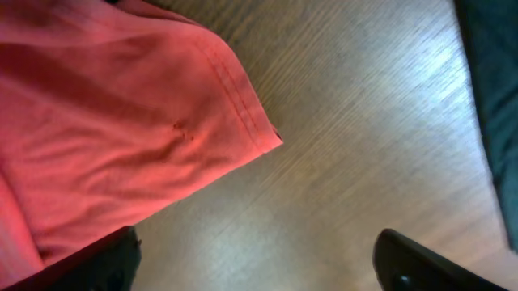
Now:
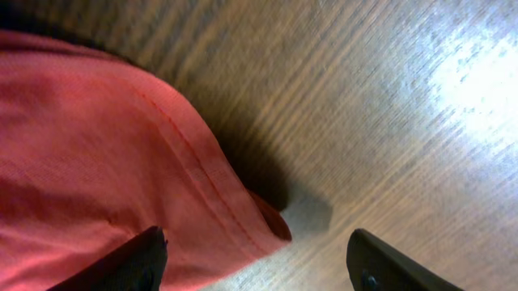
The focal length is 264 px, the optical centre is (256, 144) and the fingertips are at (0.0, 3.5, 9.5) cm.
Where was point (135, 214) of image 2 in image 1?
[191, 122]
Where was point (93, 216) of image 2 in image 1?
[165, 122]
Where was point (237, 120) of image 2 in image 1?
[258, 69]
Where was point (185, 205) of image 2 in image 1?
[223, 116]
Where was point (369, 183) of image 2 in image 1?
[329, 113]
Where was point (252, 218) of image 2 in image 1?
[264, 122]
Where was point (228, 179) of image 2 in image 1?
[253, 98]
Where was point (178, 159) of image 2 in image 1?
[225, 86]
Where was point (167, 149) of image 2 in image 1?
[219, 80]
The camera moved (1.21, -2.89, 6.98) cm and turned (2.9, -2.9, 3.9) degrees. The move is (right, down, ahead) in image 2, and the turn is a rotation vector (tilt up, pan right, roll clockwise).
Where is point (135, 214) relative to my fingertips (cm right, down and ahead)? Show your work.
Same point in image 1: (191, 122)
Lens distortion: small
Without the rotation = (191, 122) rotated by (-2.9, 2.9, -3.9) degrees = (204, 140)
Parallax in y = 140 − 214 = -74 px
Pixels from centre = 140 − 144 = -4 px
Depth = (focal length × move down − pixels from centre × move ahead) ÷ parallax = (264 × (-2.89) − (-4) × 6.98) ÷ (-74) = (-762.96 − (-27.92)) ÷ (-74) = -735.04 ÷ (-74) = 9.9 cm
Right of the camera = (x − centre x) × depth ÷ focal length = (135 − 256) × 9.9 ÷ 264 = -4.5 cm
Down from the camera = (y − centre y) × depth ÷ focal length = (214 − 144) × 9.9 ÷ 264 = 2.6 cm
Offset = (right, down, depth) − fingertips = (-4.5, 2.6, 9.9) − (0.0, 3.5, 9.5) = (-4.5, -0.9, 0.4) cm
Between the fingers? maybe
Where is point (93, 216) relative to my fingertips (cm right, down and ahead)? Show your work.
Same point in image 1: (165, 122)
Lens distortion: small
Without the rotation = (165, 122) rotated by (-2.9, 2.9, -3.9) degrees = (179, 141)
Parallax in x = 179 − 93 = 86 px
Pixels from centre = 179 − 256 = -77 px
Depth = (focal length × move right − pixels from centre × move ahead) ÷ parallax = (264 × 1.21 − (-77) × 6.98) ÷ 86 = (319.44 − (-537.46)) ÷ 86 = 856.9 ÷ 86 = 10.0 cm
Right of the camera = (x − centre x) × depth ÷ focal length = (93 − 256) × 10.0 ÷ 264 = -6.2 cm
Down from the camera = (y − centre y) × depth ÷ focal length = (216 − 144) × 10.0 ÷ 264 = 2.7 cm
Offset = (right, down, depth) − fingertips = (-6.2, 2.7, 10.0) − (0.0, 3.5, 9.5) = (-6.2, -0.8, 0.5) cm
Between the fingers? no
